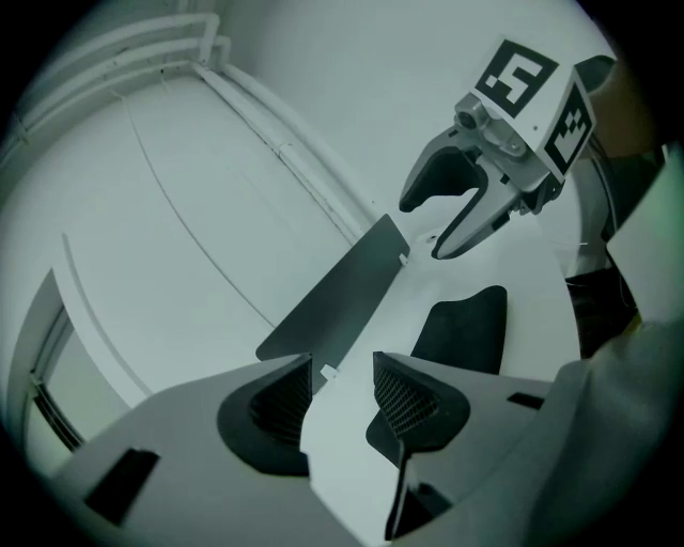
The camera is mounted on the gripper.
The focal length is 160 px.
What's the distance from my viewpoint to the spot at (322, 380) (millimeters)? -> 457 millimeters
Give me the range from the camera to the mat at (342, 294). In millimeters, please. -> 558 millimeters
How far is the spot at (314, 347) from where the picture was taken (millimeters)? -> 466 millimeters
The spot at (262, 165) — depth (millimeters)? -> 617 millimeters
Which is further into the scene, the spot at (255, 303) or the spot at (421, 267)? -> the spot at (421, 267)
